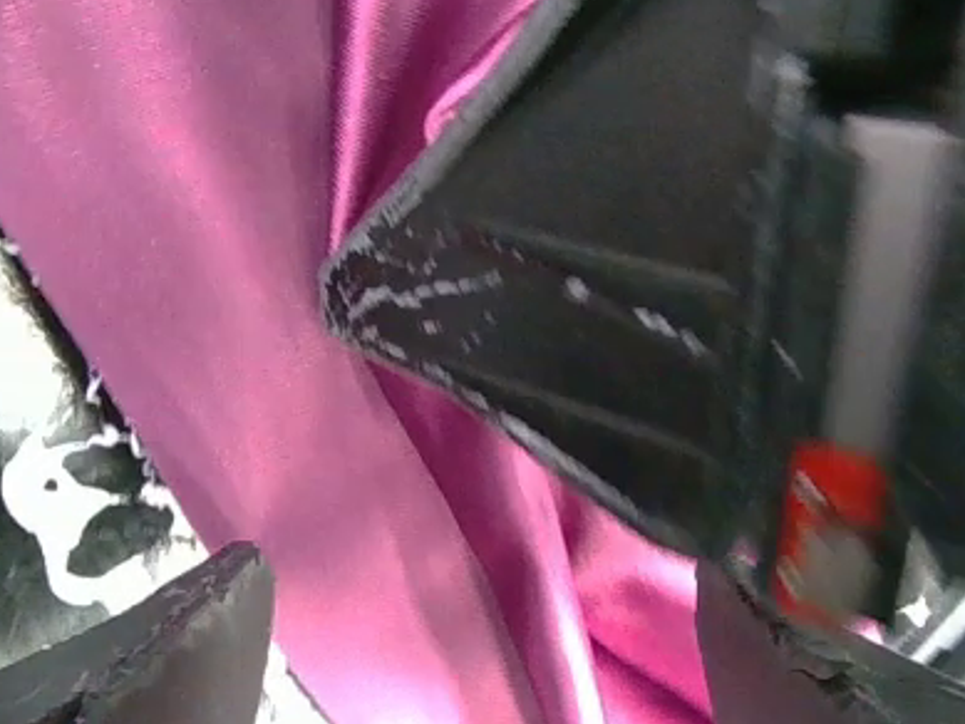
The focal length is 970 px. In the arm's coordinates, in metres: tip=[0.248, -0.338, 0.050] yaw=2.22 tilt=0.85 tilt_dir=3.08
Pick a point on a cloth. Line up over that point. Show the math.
Cloth: at (164, 58)
Going straight down, the gripper lands at: (421, 534)
Error right in the picture ≈ -0.036 m
Error up in the picture ≈ 0.074 m
Picture right, in the arm's axes = (cos(yaw), sin(yaw)) = (cos(2.22), sin(2.22)) = (-0.605, 0.797)
Picture up, in the arm's axes = (-sin(yaw), cos(yaw)) = (-0.797, -0.605)
Move = error right × picture right + error up × picture up = -0.036 × (-0.605, 0.797) + 0.074 × (-0.797, -0.605) = (-0.037, -0.073) m
New position = tip + move = (0.248, -0.338) + (-0.037, -0.073) = (0.211, -0.411) m
Length of the move = √((-0.037)² + (-0.073)²) = 0.082 m
Lined up before the move (within 0.02 m)? 0.082 ≥ 0.02, so no
